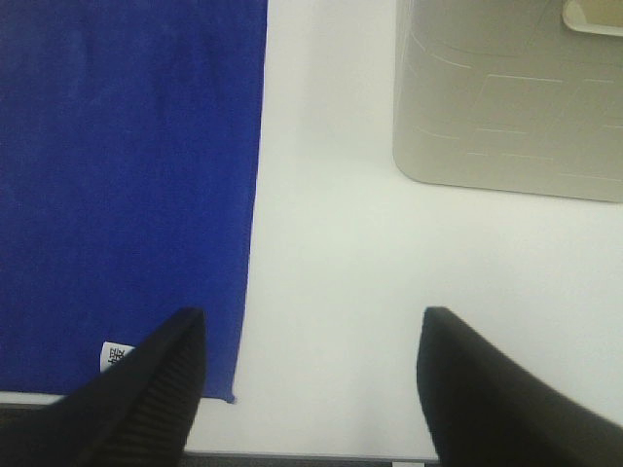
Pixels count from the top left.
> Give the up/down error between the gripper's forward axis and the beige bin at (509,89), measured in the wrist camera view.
To line the gripper up with the beige bin at (509,89) in its own frame, it must move 1.4 inches up.
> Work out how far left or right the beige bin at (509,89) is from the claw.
The sideways correction needed to align the end effector with the beige bin at (509,89) is 5.1 inches right.
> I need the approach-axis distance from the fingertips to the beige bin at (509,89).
Along the tool axis, the beige bin at (509,89) sits beyond the tool tip by 8.5 inches.
